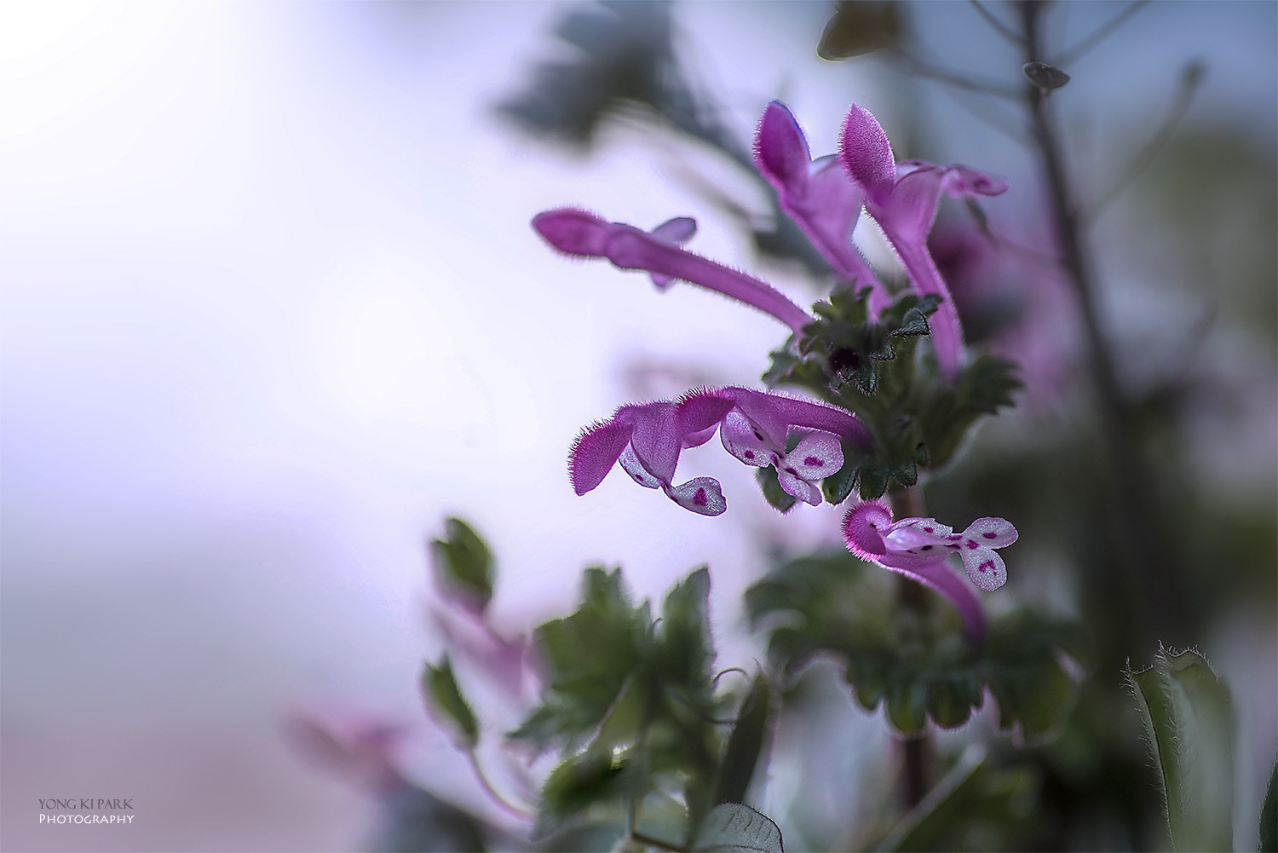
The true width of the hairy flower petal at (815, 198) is 0.004 m.
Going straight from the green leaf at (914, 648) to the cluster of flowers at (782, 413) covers 0.022 m.
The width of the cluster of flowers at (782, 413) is 0.026 m.
